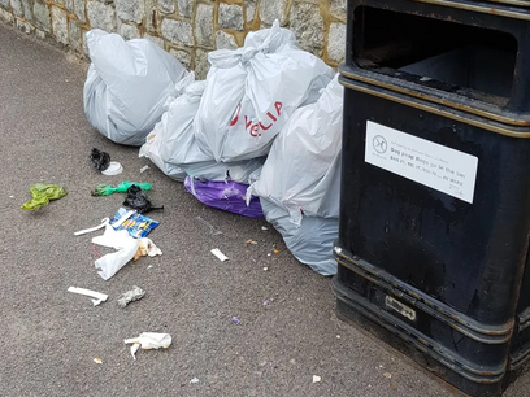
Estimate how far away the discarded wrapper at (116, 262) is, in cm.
294.7
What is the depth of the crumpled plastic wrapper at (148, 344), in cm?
250.8
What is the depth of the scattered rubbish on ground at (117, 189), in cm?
357.6
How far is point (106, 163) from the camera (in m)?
3.83
